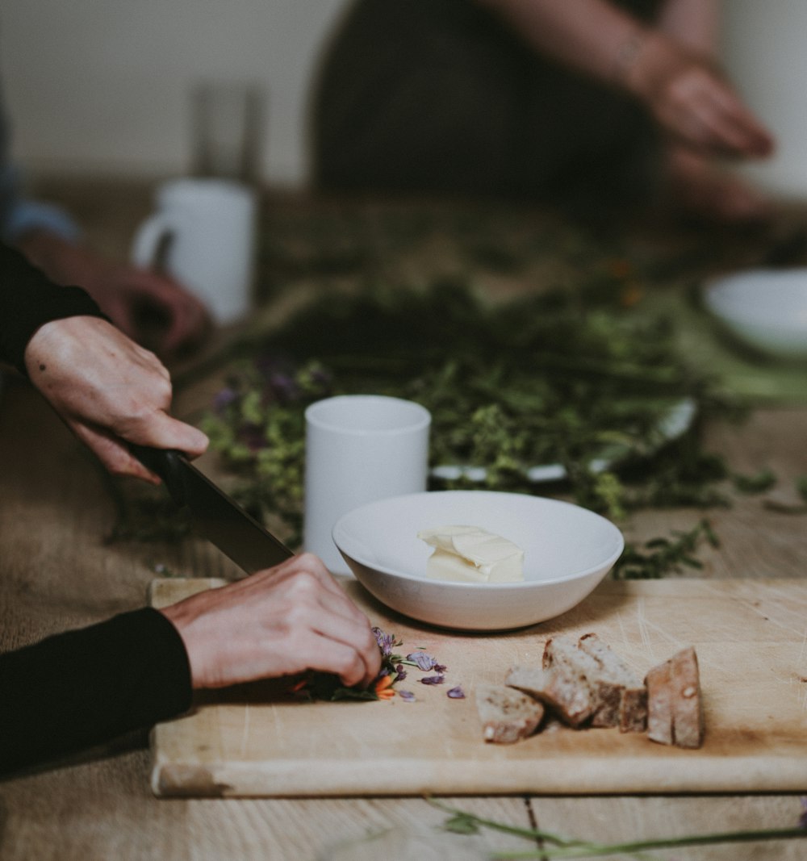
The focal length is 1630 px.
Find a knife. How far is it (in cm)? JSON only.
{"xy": [215, 511], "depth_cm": 101.2}
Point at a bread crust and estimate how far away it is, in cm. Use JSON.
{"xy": [676, 701], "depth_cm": 90.4}
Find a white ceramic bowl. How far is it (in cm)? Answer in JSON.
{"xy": [478, 607], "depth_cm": 97.5}
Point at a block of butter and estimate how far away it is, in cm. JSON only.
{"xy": [472, 555], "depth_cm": 97.5}
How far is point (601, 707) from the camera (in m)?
0.915
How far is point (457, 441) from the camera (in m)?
1.239
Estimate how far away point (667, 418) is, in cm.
133.8
